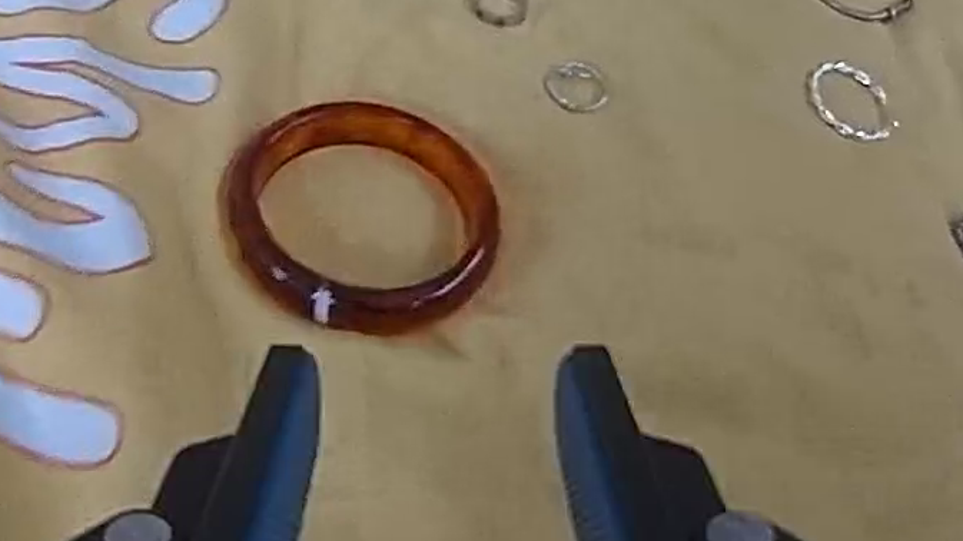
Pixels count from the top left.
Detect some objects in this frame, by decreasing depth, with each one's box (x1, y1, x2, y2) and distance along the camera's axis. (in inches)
- small ring: [544, 62, 610, 114]; 11.7 in
- brown amber bangle: [223, 102, 499, 335]; 8.6 in

